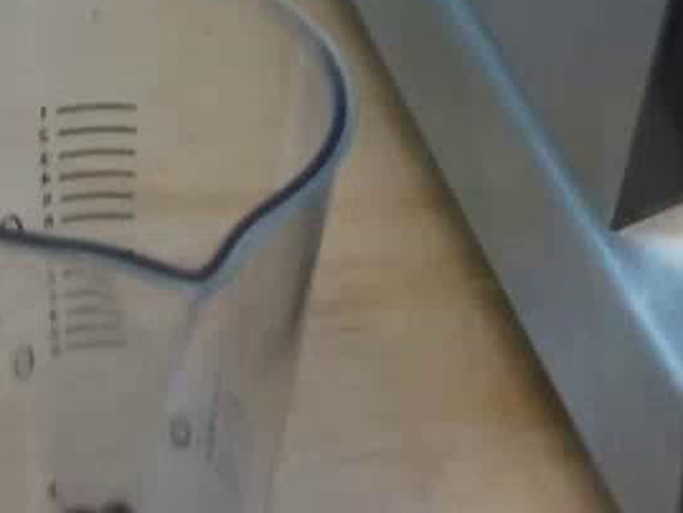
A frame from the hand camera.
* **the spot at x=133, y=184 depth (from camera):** 194 millimeters
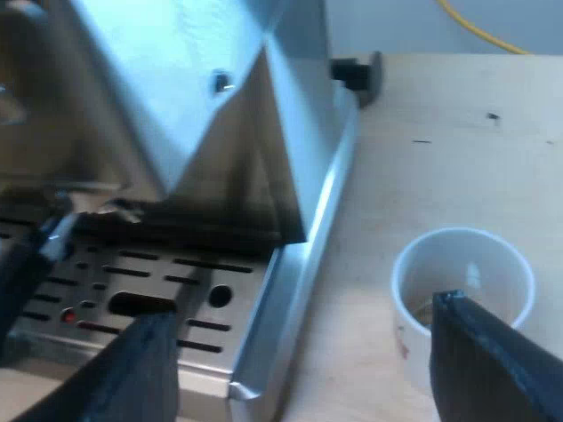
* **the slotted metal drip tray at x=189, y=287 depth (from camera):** 401 millimeters
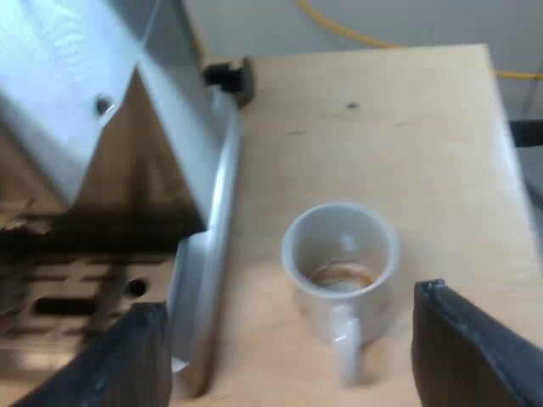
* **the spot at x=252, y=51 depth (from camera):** 1203 millimeters
